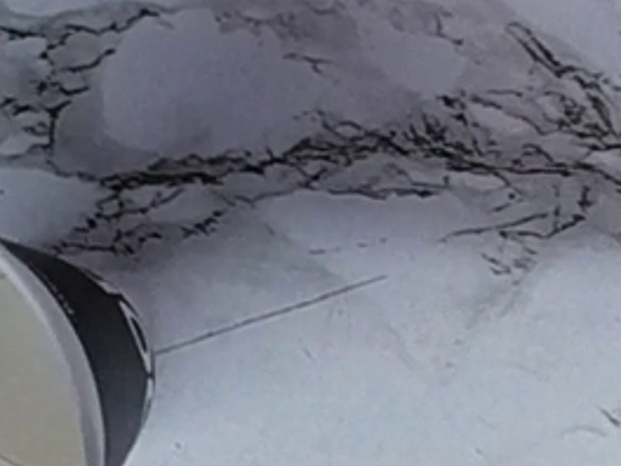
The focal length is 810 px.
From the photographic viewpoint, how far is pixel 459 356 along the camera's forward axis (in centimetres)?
22.4

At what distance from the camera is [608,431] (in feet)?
0.729

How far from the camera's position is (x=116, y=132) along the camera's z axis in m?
0.228

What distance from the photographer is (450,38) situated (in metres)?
0.227

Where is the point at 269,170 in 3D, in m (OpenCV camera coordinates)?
(-0.012, -0.017, 0.227)

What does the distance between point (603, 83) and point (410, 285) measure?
0.081 metres

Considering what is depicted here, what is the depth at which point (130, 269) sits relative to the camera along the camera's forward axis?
0.226 m

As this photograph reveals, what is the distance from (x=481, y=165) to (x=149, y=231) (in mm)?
95

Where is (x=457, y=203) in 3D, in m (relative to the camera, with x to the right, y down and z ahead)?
(0.041, -0.008, 0.225)

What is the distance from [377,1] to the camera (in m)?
0.228

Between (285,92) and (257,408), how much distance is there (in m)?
0.089

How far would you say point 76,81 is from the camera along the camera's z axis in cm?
22.9

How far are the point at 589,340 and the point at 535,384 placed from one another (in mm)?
20

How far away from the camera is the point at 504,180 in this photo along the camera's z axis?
0.740 feet

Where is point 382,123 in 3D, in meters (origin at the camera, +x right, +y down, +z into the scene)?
(0.020, -0.030, 0.227)

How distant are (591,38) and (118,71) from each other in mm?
140

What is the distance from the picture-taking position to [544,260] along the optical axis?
224 mm

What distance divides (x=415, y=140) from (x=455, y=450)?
3.44 inches
